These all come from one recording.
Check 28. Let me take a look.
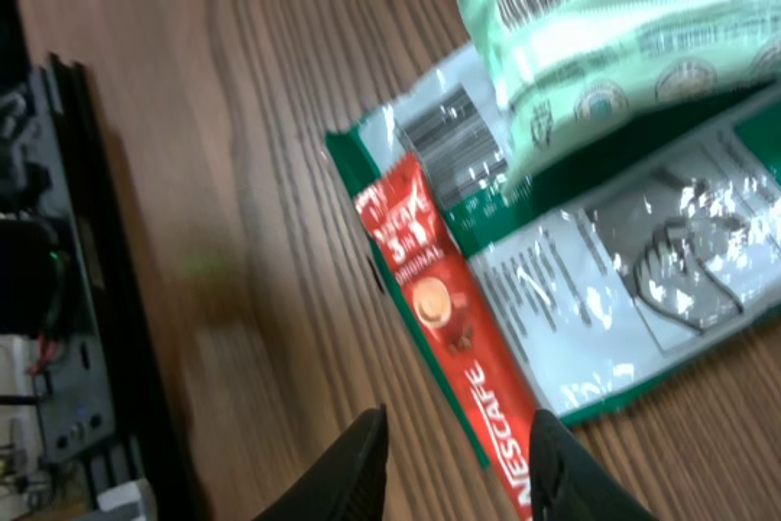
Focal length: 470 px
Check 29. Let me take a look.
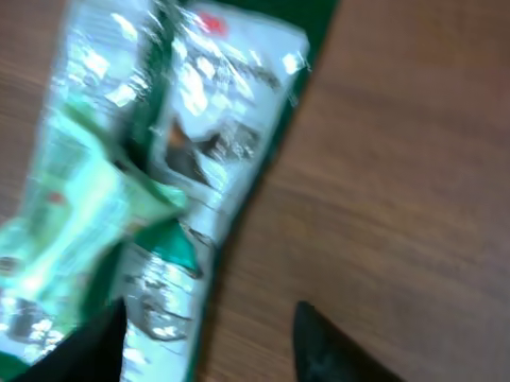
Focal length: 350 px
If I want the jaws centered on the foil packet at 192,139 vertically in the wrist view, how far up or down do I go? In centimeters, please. up: 2.1
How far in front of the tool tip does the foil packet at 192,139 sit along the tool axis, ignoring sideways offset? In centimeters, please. 10.2
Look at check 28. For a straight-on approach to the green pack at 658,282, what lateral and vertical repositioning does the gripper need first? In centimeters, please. right: 5.7, up: 0.9
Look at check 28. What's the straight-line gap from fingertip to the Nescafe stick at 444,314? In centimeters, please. 6.4
